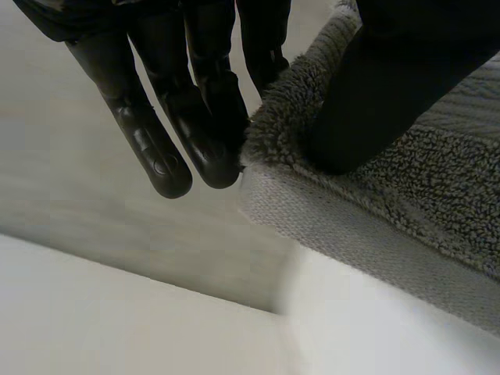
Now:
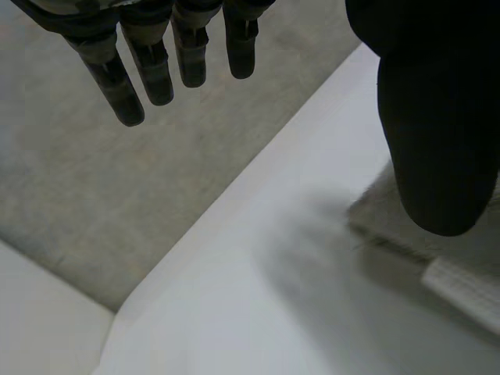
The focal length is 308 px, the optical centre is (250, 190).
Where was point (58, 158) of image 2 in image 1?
[177, 198]
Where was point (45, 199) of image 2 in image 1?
[179, 236]
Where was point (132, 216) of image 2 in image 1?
[252, 224]
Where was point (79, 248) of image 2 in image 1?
[219, 267]
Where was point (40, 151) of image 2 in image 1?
[161, 197]
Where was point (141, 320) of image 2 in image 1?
[313, 302]
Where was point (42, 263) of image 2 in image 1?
[195, 289]
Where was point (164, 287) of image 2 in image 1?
[319, 269]
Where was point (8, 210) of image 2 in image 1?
[155, 255]
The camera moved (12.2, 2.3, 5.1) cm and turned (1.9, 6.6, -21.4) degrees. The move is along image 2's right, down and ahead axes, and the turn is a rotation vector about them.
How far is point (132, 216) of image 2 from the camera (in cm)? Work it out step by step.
Match in image 1: (252, 224)
Lens distortion: small
Without the rotation = (252, 224) rotated by (-1.9, -6.6, 21.4) degrees = (202, 226)
Disparity in x = 202 − 132 = 70 px
Pixels from centre = 202 − 250 = -48 px
Depth = (focal length × move right − pixels from centre × move ahead) ÷ disparity = (308 × 12.2 − (-48) × 5.1) ÷ 70 = (3757.6 − (-244.8)) ÷ 70 = 4002.4 ÷ 70 = 57.2 cm
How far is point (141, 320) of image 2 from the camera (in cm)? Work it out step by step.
Match in image 1: (313, 302)
Lens distortion: small
Without the rotation = (313, 302) rotated by (-1.9, -6.6, 21.4) degrees = (231, 321)
Disparity in x = 231 − 141 = 90 px
Pixels from centre = 231 − 250 = -19 px
Depth = (focal length × move right − pixels from centre × move ahead) ÷ disparity = (308 × 12.2 − (-19) × 5.1) ÷ 90 = (3757.6 − (-96.9)) ÷ 90 = 3854.5 ÷ 90 = 42.8 cm
